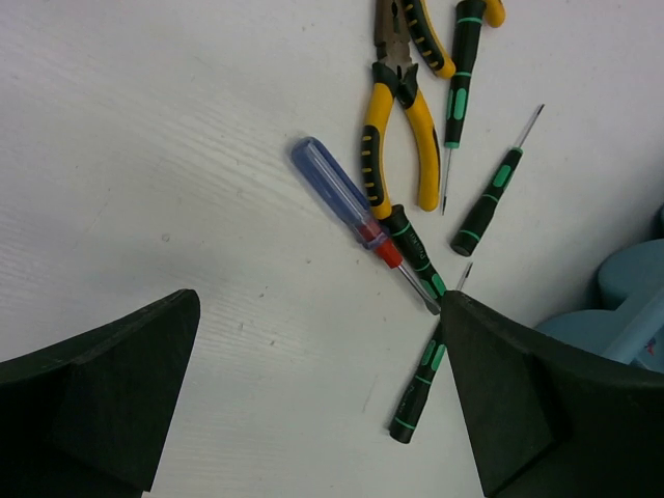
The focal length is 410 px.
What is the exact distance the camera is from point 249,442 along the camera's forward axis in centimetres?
25.6

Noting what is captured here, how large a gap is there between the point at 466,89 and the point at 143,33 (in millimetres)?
203

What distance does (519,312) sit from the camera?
0.359 m

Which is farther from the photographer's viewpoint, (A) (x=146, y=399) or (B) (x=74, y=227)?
(B) (x=74, y=227)

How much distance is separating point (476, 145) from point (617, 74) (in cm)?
19.2

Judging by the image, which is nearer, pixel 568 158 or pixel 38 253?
pixel 38 253

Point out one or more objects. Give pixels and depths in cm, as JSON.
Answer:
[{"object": "blue-handled screwdriver", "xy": [342, 202], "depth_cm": 24.6}, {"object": "black-green screwdriver", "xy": [415, 246], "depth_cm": 27.5}]

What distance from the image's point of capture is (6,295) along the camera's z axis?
0.187m

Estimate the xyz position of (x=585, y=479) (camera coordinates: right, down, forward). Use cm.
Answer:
(4.3, 3.9, 6.9)

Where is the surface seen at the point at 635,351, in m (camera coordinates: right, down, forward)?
(0.210, 0.067, 0.279)

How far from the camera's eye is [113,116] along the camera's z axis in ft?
0.641

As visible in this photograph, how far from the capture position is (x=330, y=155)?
0.238 m

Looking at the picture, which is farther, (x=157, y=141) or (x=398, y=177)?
(x=398, y=177)

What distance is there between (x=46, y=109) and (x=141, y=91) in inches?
1.66

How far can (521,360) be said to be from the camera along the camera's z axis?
0.087m

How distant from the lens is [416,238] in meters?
0.275

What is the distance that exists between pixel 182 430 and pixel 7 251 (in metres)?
0.131

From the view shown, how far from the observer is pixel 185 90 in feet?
0.683
